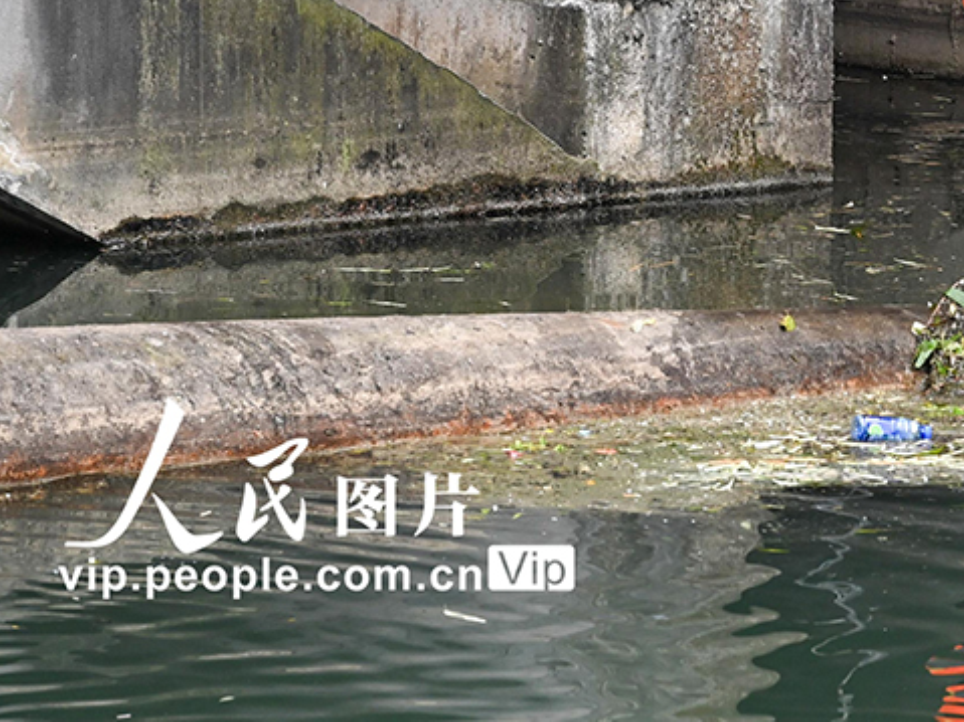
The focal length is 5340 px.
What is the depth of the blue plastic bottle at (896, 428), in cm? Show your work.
Opposite edges: (851, 427), (933, 432)
Actual size: about 22.4 cm
Size in pixels = sqrt((933 - 851)^2 + (432 - 427)^2) = 82 px
Distance = focal length * actual size / size in pixels = 5340 * 22.4 / 82 = 1458.7 cm
